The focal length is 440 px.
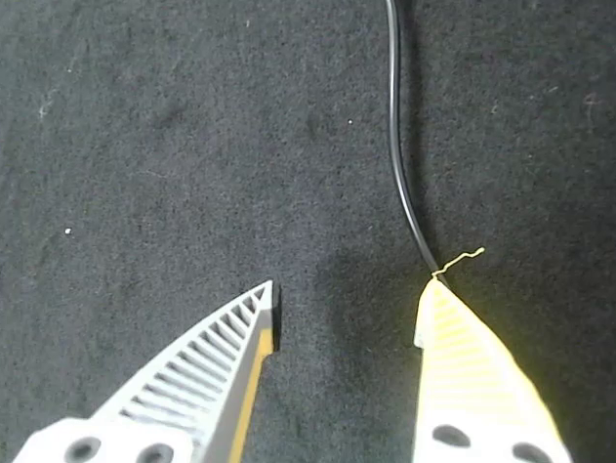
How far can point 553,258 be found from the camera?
5.07 inches

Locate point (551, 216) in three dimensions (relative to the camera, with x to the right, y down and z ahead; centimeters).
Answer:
(7.0, -0.4, 12.9)

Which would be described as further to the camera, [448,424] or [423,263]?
[423,263]

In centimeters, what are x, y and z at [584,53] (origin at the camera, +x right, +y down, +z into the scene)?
(7.9, -5.1, 12.8)

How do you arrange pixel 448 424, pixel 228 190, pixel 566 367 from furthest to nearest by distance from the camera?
pixel 228 190 > pixel 566 367 > pixel 448 424

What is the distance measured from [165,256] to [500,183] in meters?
0.116

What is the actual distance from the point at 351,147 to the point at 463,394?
0.276 ft

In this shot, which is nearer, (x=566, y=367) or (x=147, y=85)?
(x=566, y=367)

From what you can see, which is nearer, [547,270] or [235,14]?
[547,270]

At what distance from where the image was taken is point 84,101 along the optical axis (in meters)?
0.176

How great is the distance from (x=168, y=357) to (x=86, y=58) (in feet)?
0.464

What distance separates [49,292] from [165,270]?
5.4 centimetres

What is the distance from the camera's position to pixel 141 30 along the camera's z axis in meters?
0.170

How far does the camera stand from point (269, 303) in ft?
0.361

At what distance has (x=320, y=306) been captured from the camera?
0.146 meters

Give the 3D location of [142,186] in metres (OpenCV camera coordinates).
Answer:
(-0.063, -0.017, 0.167)

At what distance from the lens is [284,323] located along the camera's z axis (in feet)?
0.491

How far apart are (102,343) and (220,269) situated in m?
0.057

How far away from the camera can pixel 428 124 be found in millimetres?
139

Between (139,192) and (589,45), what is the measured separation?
155mm

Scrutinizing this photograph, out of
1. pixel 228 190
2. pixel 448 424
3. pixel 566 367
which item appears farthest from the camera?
pixel 228 190

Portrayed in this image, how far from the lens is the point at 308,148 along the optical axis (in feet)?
0.491

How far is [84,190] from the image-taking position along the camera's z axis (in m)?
0.174
